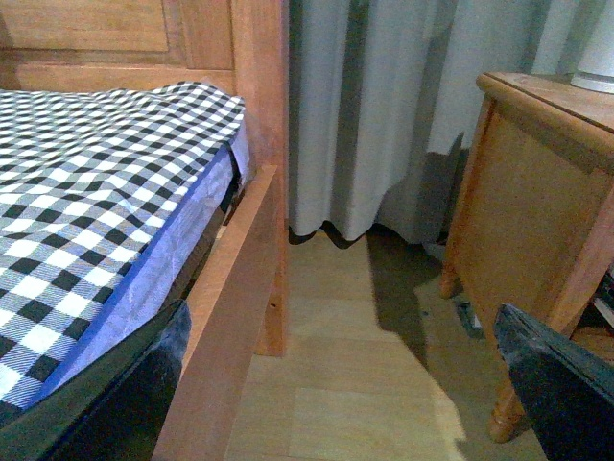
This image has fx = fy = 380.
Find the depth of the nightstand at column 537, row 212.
Somewhere near 20.3 inches.

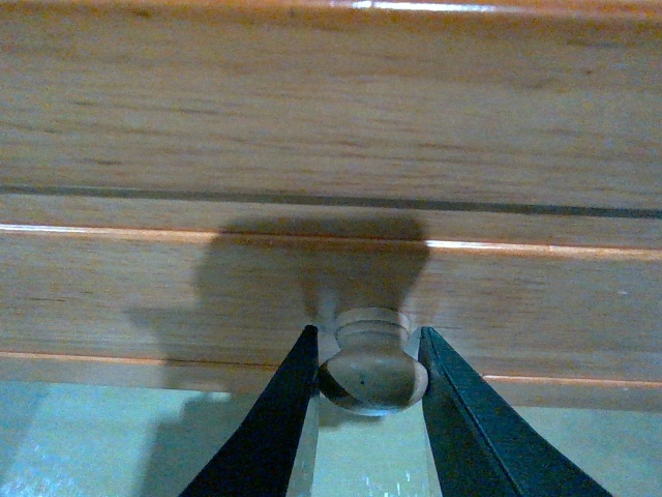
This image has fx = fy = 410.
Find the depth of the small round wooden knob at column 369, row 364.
Somewhere near 3.3 inches.

